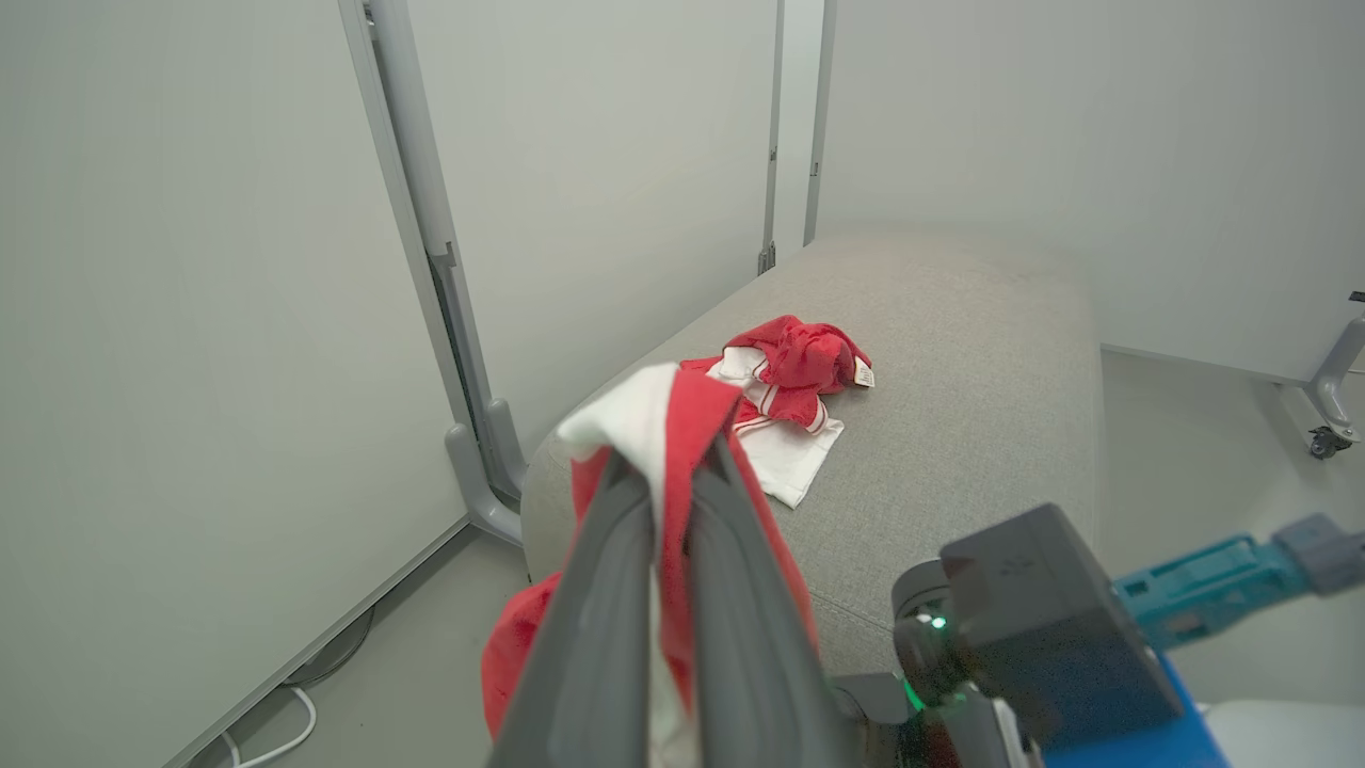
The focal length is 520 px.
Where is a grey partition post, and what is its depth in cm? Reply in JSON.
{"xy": [400, 70], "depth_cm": 58.5}
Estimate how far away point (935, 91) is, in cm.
122.9
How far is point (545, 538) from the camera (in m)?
0.567
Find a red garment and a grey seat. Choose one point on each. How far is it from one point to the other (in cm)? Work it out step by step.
Red garment: at (807, 371), depth ≈ 48.5 cm
Grey seat: at (968, 444), depth ≈ 50.4 cm
Gap across the image ≈ 17.7 cm
Depth gap = 50.4 - 48.5 = 1.9 cm
Total distance = √(gap across the image² + depth gap²) = √(17.7² + 1.9²) = 17.8 cm
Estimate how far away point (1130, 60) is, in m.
1.036
